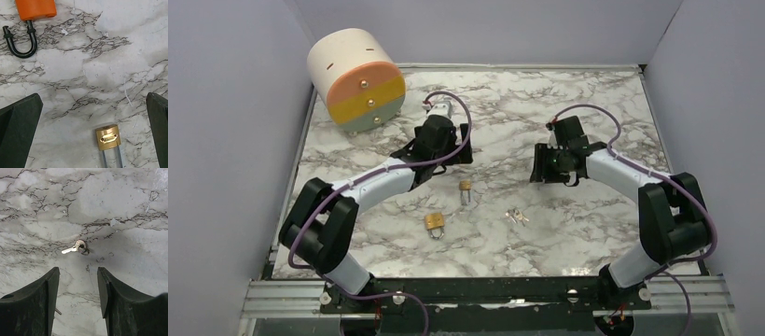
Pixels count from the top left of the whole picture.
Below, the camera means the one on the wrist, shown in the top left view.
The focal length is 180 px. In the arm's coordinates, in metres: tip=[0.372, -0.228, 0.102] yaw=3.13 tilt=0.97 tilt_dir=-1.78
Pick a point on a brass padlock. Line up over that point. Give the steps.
Brass padlock: pixel (109, 139)
Where the gripper would land: (78, 93)
Error right in the picture: about 0.038 m
Error up in the picture: about -0.059 m
Picture right, in the arm's axes = (cos(yaw), sin(yaw)) = (cos(3.13), sin(3.13)) = (-1.000, 0.012)
Picture up, in the arm's axes = (-sin(yaw), cos(yaw)) = (-0.012, -1.000)
Move = error right * picture right + error up * picture up = 0.038 * (-1.000, 0.012) + (-0.059) * (-0.012, -1.000) = (-0.037, 0.059) m
Target = tip + move = (0.372, -0.228) + (-0.037, 0.059) = (0.335, -0.169) m
Distance to move = sqrt((-0.037)^2 + 0.059^2) = 0.070 m
Lined up before moving (within 0.02 m)? 0.070 >= 0.02, so no
